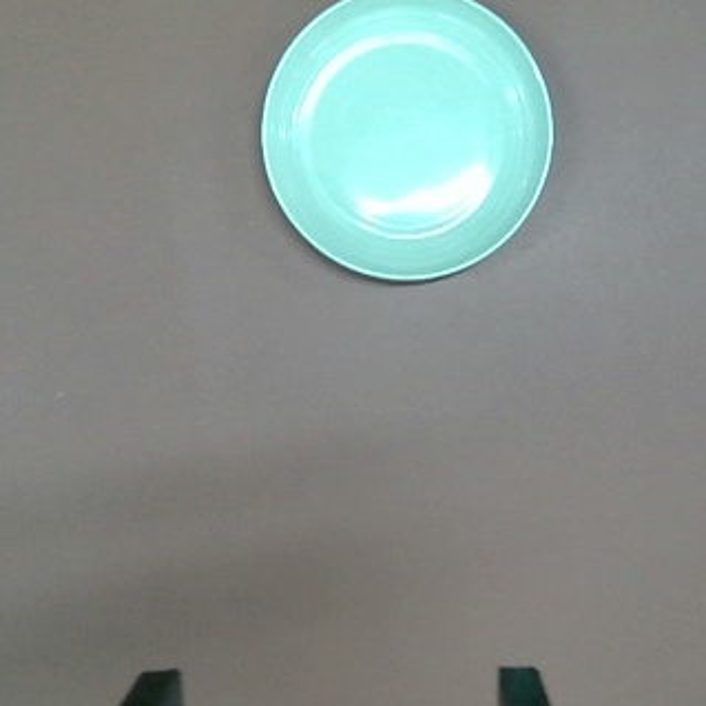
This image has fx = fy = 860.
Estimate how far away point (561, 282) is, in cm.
61.0
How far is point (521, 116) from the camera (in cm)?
59.1
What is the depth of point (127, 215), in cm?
60.8
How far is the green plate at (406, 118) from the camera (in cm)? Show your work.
Real size ≈ 19.9 cm
Edge pixels: (304, 29), (510, 236)
Size in the image = sqrt((510 - 304)^2 + (236 - 29)^2) = 292 px
Depth = focal length * real size / size in the image = 860 * 19.9 / 292 = 58.6 cm
